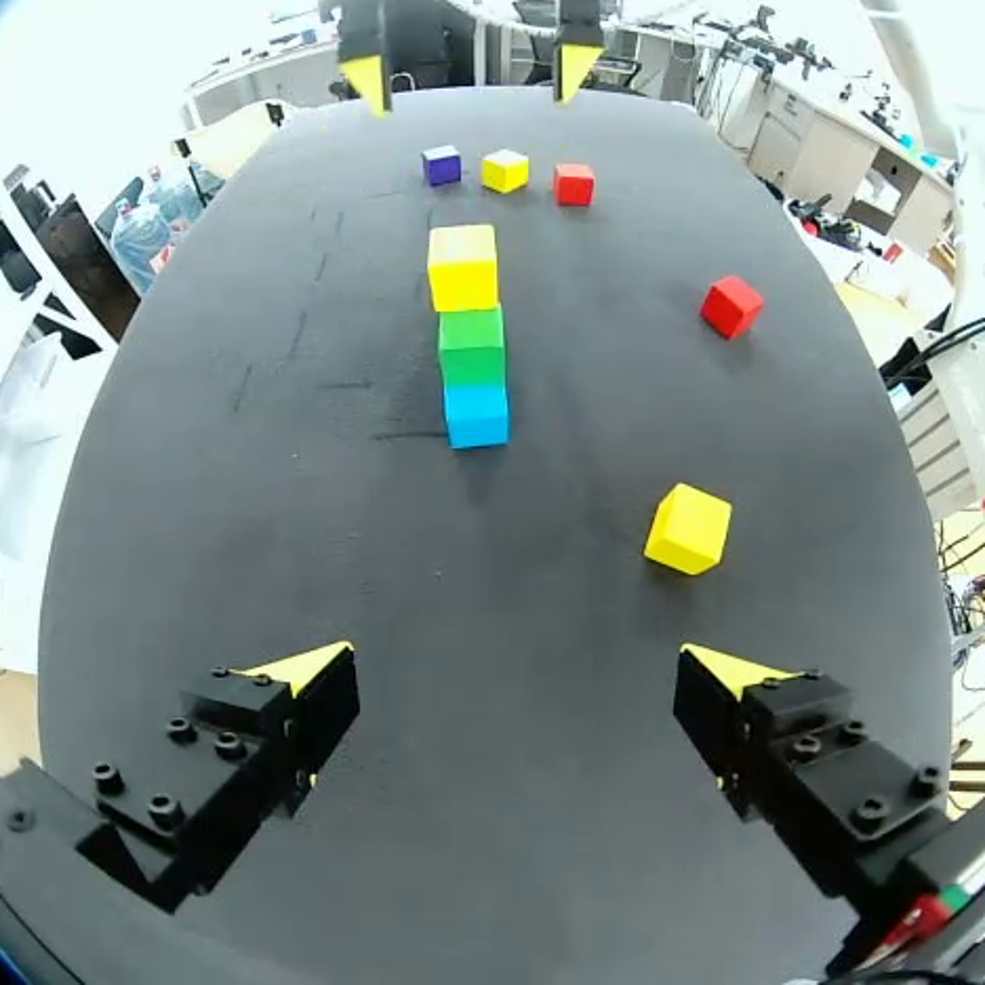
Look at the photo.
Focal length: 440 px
- Find the depth of the red cube near 731,310.
- I'd say 25.8 cm.
- In terms of distance to the camera, which is greater: the green cube near 468,333 or the plain yellow cube near 506,169?
- I'd go with the plain yellow cube.
- For the green cube near 468,333, is its width over 1.5 cm? (yes/no)
- yes
